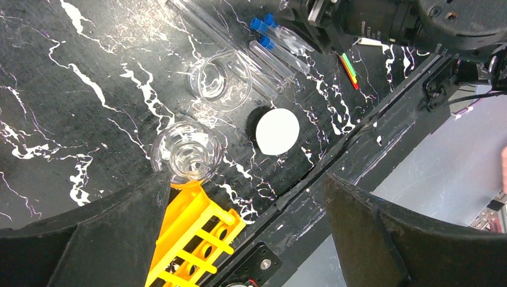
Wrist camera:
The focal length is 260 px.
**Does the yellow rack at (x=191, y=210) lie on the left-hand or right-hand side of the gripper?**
left

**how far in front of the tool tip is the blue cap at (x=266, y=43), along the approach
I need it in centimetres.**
about 22.8 centimetres

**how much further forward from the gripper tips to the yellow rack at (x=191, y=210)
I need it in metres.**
about 0.052 metres

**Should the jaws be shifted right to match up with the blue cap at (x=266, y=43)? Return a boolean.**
true

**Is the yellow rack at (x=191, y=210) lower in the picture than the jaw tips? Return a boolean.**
true

